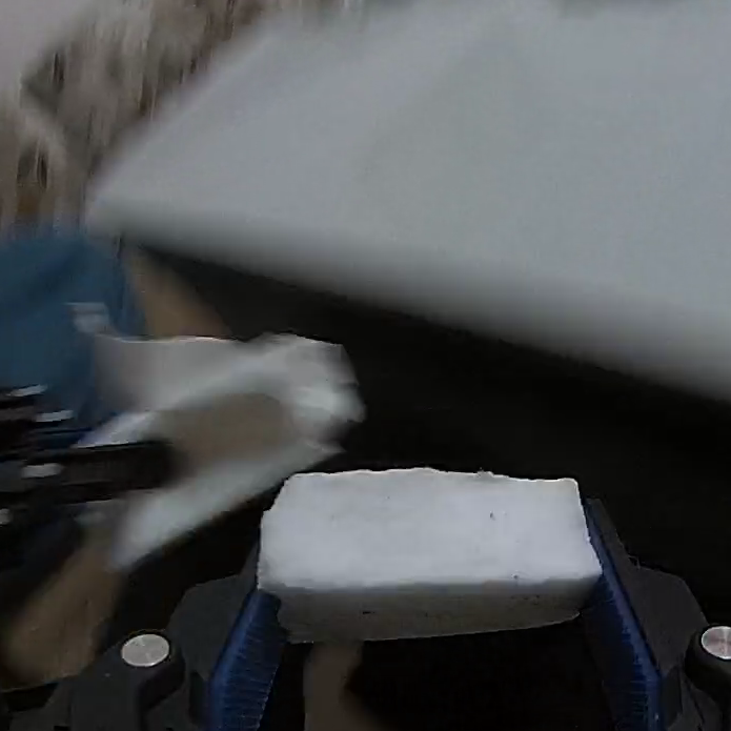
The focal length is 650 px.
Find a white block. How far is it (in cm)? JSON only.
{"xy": [364, 554], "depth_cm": 9.8}
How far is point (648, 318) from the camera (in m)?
0.132
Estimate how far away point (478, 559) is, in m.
0.099
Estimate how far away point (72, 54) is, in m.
1.097
